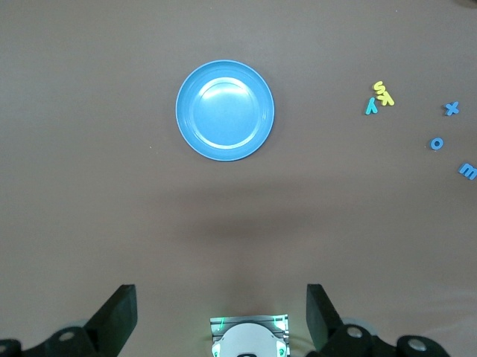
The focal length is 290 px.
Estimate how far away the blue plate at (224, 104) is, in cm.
56.9
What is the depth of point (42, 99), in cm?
60.0
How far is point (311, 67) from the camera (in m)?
0.574
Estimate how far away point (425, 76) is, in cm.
57.4
